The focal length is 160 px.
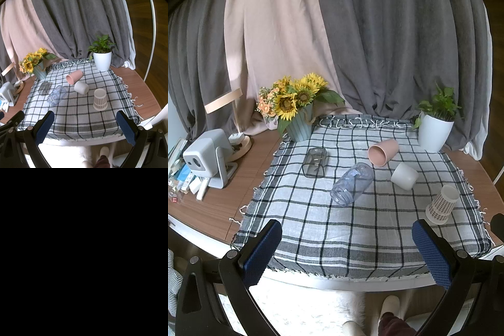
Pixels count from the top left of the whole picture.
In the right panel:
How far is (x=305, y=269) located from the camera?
0.317 m

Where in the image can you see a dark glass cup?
(315,162)

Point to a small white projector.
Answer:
[206, 157]

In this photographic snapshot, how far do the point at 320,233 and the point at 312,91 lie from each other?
448mm

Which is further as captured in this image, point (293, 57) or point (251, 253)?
point (293, 57)

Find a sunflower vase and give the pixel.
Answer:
(299, 115)

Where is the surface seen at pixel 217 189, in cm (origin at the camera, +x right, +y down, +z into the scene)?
(-45.9, 7.6, 48.6)

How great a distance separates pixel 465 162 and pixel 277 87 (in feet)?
2.617

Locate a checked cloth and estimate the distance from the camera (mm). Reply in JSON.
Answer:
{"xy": [323, 227], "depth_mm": 365}

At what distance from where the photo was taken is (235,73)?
0.545 m

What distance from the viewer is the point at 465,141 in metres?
0.516

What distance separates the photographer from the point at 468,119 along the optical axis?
0.450m

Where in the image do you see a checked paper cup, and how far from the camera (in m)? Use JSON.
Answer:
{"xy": [442, 204], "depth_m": 0.306}

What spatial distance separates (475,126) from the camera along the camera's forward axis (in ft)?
1.498

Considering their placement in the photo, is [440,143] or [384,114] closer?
[440,143]

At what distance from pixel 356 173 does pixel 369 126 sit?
38.9 centimetres

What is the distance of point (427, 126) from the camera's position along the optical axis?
50.8 cm

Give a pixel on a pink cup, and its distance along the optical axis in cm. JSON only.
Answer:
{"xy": [383, 155], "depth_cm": 51.3}

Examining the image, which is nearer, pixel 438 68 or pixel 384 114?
pixel 438 68

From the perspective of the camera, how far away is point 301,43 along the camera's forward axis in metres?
0.487

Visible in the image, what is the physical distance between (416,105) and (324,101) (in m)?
0.431

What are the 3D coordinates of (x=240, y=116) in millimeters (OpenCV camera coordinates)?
(-508, -273, 701)

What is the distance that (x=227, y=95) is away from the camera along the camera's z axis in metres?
0.445
